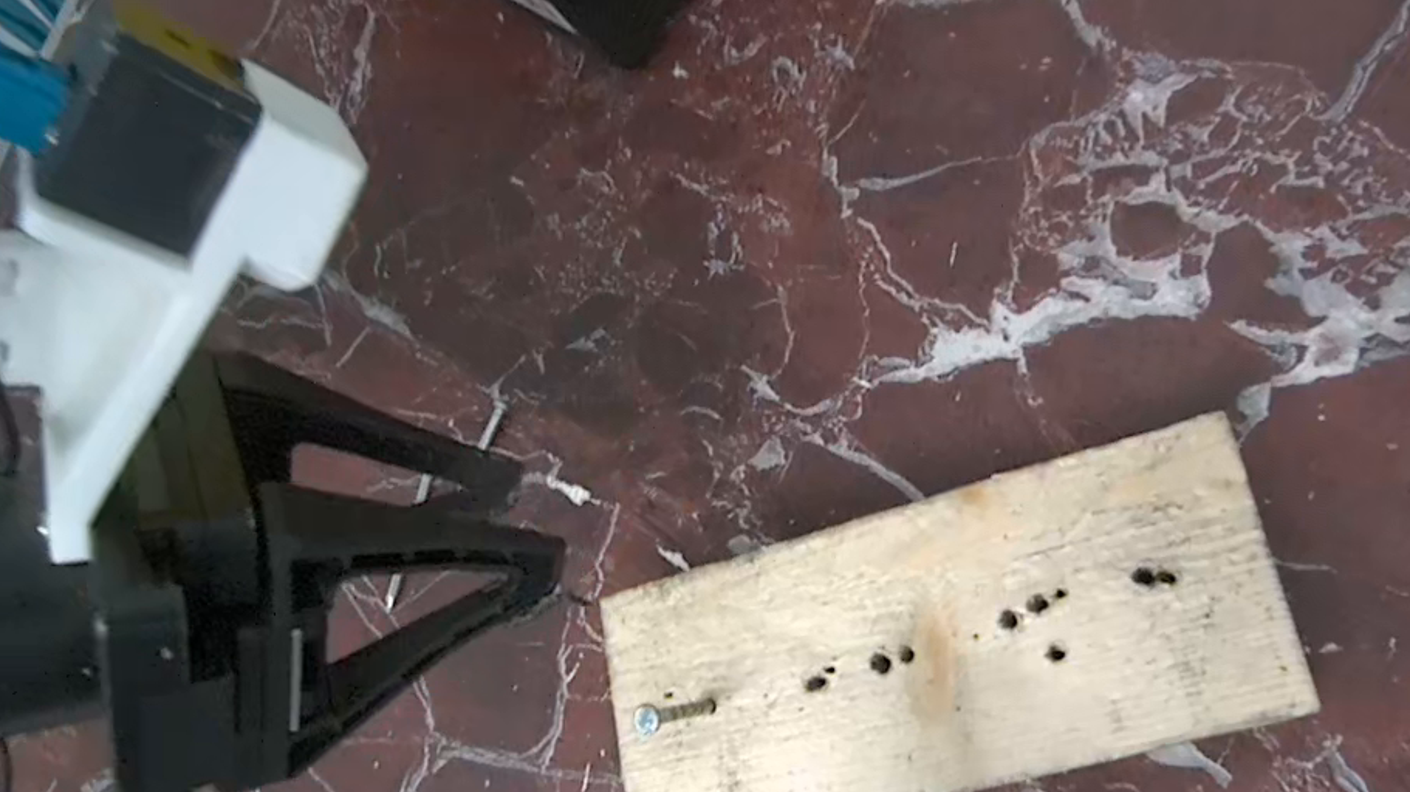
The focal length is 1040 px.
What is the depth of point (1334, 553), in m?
0.311
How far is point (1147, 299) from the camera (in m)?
0.346
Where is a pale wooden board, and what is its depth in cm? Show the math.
Position in the image: (1187, 659)
Edge pixels: (616, 716), (1271, 561)
Size in pixels = sqrt((1271 - 616)**2 + (716 - 561)**2) = 673 px
Actual size ~ 19.9 cm
Distance = focal length * actual size / size in pixels = 1040 * 19.9 / 673 = 30.8 cm
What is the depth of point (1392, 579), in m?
0.305
